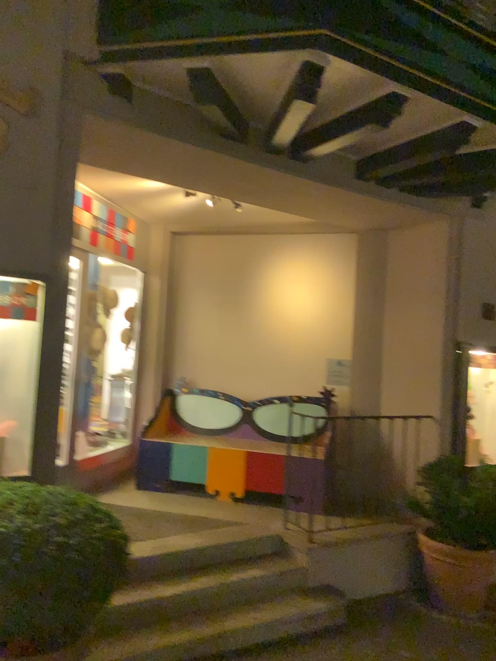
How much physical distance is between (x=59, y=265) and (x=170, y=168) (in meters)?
1.27

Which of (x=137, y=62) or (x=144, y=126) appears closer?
(x=137, y=62)

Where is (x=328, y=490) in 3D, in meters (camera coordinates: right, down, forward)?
(0.67, 1.38, 4.52)

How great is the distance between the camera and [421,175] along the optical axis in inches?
147

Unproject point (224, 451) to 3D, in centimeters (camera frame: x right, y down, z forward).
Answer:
(-19, 110, 472)

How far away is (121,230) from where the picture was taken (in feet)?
16.3

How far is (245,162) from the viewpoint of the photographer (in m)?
3.46

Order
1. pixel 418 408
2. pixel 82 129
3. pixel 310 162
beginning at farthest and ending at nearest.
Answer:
1. pixel 418 408
2. pixel 310 162
3. pixel 82 129

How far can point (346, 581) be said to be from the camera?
3.84 m

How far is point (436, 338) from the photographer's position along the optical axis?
4.46 m

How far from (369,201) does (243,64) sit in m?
1.76

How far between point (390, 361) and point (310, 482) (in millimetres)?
1326

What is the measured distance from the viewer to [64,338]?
278cm

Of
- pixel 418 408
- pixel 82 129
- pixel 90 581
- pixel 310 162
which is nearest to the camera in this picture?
pixel 90 581

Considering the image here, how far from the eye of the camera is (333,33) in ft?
8.50

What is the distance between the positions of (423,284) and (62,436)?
316 centimetres

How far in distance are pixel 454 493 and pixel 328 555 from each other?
0.97 metres

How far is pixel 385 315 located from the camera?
4973 millimetres

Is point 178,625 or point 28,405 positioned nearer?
point 28,405

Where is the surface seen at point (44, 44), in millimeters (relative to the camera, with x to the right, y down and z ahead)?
(-987, -1359, 2674)

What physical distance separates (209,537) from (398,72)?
10.0 ft

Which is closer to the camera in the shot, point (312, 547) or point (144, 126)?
point (144, 126)

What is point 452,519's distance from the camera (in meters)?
3.63
